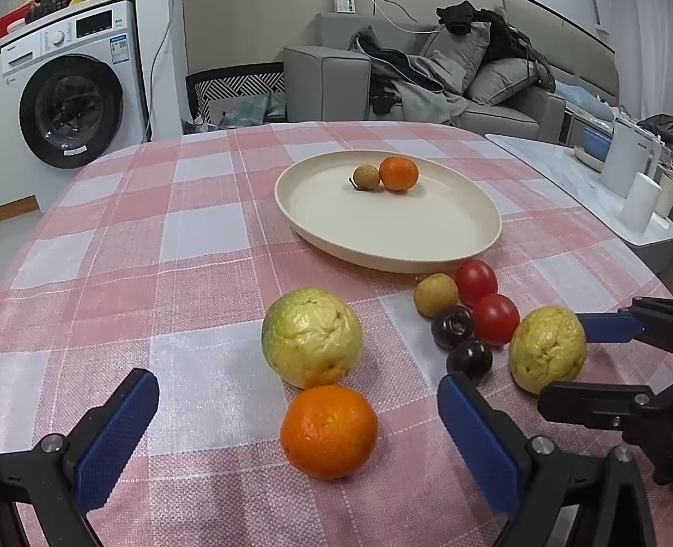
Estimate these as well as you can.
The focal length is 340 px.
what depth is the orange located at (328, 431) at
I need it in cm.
Roughly 11.7 centimetres.

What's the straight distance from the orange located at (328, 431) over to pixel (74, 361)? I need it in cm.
Roughly 16.1 centimetres.

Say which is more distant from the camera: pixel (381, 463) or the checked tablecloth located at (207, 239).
The checked tablecloth located at (207, 239).

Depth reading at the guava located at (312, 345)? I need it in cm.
Roughly 13.6 centimetres.

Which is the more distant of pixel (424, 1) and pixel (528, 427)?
Pixel (424, 1).

